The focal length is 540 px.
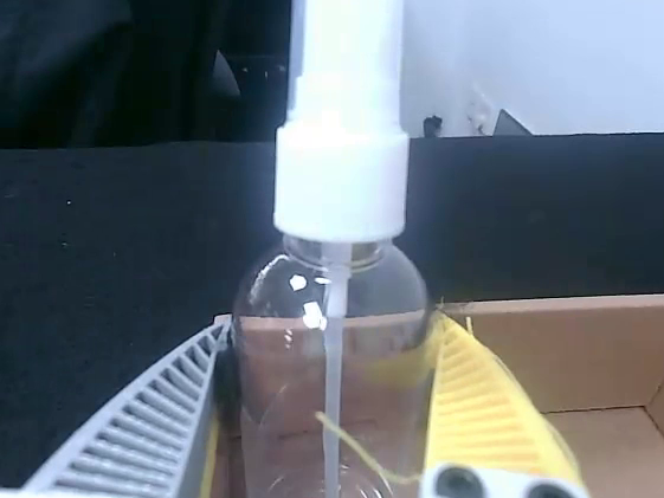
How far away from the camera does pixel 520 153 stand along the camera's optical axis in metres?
0.39

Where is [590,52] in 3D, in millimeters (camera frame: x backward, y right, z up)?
(-942, 443, 338)

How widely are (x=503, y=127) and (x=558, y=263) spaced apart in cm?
99.5

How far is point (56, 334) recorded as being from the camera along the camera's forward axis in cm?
22.2

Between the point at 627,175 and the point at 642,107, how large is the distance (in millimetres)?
578

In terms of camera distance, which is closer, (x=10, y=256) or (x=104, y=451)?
(x=104, y=451)

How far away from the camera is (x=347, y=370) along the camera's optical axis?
0.10 m

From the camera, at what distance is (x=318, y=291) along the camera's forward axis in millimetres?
98

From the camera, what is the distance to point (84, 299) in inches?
9.43

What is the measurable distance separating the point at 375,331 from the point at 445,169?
28.4cm

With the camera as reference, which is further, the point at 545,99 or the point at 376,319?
the point at 545,99

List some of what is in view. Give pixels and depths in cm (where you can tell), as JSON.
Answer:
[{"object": "bottle", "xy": [334, 312], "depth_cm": 9.8}, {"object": "box", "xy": [605, 359]}]

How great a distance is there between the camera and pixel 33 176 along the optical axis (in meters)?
0.32

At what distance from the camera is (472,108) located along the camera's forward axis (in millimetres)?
1320

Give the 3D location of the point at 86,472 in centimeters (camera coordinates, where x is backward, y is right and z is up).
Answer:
(-7.8, -3.6, -3.3)

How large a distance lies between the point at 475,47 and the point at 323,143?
51.99 inches

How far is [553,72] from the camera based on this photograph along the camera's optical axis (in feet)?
3.41

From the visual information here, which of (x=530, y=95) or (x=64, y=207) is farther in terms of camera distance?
(x=530, y=95)
